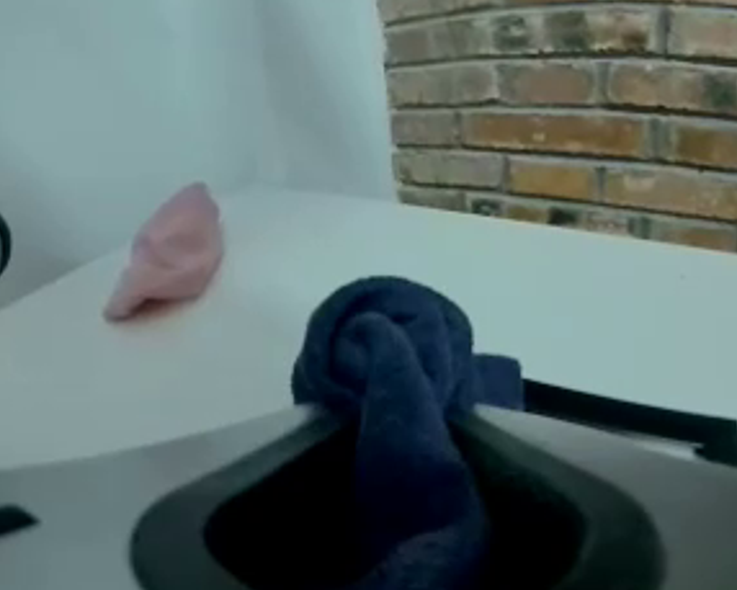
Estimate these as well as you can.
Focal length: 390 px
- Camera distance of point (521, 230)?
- About 27.2 centimeters
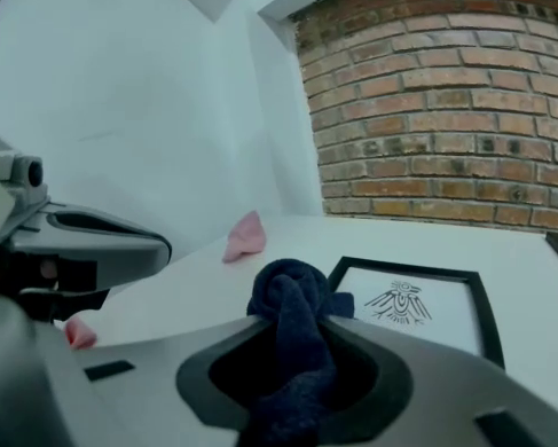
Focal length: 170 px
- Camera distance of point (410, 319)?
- About 10.1 centimeters
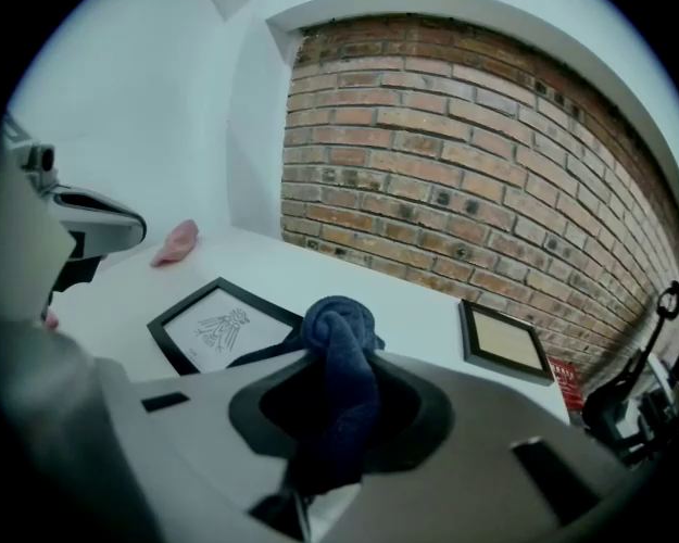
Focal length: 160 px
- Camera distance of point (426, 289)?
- About 25.6 centimeters
